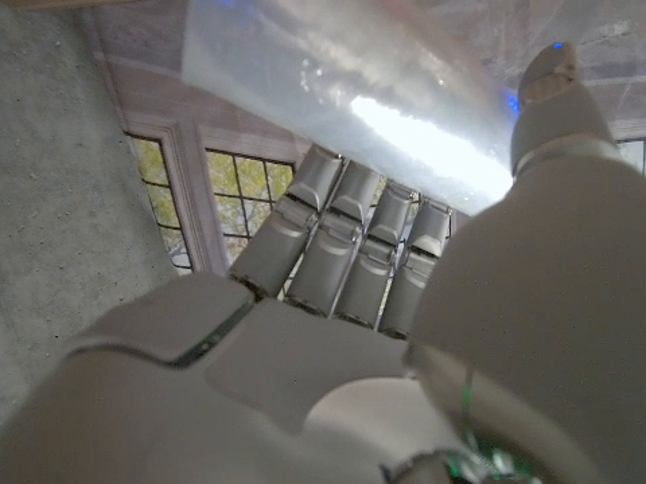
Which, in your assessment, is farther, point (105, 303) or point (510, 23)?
point (105, 303)

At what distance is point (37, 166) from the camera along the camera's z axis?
57.7cm

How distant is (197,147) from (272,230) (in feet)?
1.824

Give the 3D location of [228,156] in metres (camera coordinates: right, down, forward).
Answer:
(-0.167, -0.144, 0.588)

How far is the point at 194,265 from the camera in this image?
65.7 centimetres

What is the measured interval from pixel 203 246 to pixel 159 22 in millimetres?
361

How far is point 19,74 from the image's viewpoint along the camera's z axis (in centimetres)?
57.1

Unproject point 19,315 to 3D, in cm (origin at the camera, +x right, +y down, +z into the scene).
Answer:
(-44.7, 10.4, 52.2)

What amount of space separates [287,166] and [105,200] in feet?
1.320

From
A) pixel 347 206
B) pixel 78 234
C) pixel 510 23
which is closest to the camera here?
pixel 347 206

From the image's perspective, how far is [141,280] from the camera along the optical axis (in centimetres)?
76.0

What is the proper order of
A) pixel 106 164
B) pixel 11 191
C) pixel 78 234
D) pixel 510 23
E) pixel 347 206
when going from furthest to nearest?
pixel 106 164
pixel 78 234
pixel 11 191
pixel 510 23
pixel 347 206

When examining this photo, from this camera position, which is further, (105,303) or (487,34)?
(105,303)

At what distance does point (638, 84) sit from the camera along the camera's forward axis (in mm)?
449

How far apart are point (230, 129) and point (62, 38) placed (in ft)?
1.147

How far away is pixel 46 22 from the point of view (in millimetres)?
613

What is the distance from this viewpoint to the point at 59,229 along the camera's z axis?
59.8 cm

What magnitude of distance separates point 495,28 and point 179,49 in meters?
0.541

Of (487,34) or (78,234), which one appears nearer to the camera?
(487,34)

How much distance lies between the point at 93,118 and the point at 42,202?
0.206 metres

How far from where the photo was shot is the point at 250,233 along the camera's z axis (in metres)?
0.615

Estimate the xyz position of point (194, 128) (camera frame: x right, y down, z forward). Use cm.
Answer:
(-22.4, -18.8, 58.8)

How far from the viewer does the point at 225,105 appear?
0.570 meters
